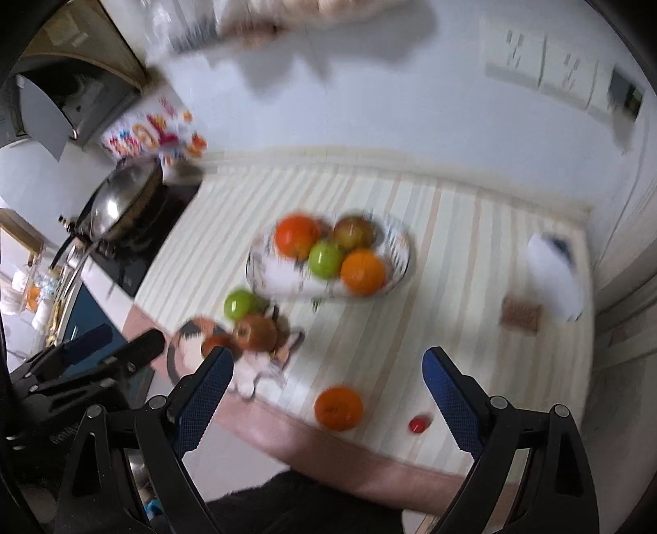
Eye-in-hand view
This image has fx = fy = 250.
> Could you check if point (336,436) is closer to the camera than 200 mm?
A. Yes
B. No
B
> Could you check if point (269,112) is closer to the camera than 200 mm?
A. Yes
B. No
B
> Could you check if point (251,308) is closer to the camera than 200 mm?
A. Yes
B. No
B
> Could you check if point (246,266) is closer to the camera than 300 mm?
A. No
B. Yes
A
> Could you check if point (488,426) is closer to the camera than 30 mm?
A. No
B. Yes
A
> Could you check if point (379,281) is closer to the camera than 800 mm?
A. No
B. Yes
B
